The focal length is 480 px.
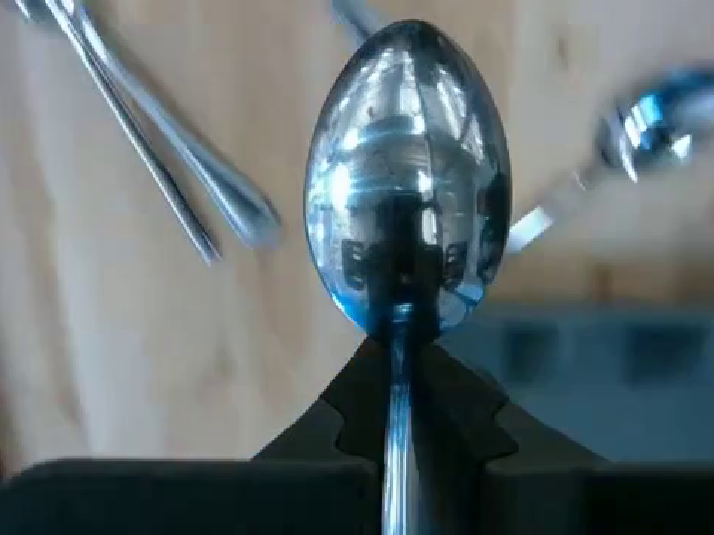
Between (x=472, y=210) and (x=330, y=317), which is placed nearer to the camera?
(x=472, y=210)

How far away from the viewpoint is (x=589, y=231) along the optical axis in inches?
8.76

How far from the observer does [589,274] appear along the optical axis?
0.750 feet

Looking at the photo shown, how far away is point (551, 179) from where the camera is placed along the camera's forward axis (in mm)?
216

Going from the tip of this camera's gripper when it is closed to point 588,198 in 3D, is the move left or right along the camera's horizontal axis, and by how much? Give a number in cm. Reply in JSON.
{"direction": "right", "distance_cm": 9.5}

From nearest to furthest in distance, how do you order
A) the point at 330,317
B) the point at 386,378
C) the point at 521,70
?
the point at 386,378
the point at 521,70
the point at 330,317

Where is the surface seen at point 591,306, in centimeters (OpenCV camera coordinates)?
(11.4, 1.9, 23.3)

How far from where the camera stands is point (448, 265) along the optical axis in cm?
9.3

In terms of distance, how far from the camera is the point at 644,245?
0.732 ft

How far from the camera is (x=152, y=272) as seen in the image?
238mm

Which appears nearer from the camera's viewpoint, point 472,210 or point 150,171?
point 472,210

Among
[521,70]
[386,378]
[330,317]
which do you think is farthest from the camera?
[330,317]

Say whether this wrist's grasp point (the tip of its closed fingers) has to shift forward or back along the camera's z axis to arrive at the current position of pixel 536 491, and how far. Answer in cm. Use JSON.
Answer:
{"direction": "back", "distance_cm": 6.6}

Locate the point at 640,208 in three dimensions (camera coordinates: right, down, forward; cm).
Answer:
(12.9, -2.7, 21.8)

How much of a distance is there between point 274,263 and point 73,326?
113mm

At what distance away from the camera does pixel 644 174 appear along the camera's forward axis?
0.214 m

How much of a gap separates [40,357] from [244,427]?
0.115 meters

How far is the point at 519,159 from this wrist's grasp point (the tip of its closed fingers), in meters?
0.139

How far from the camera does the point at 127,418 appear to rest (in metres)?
0.266

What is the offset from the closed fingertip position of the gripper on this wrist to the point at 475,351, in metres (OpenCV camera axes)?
(0.048, 0.022, 0.129)

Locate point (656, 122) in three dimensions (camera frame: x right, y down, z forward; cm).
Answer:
(12.9, -6.3, 20.7)

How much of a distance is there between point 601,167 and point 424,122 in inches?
6.27

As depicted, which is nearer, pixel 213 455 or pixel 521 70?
pixel 521 70

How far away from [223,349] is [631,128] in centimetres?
21.9

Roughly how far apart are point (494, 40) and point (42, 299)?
249mm

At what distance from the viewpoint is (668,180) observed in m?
0.214

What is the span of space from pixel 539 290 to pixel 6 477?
318 millimetres
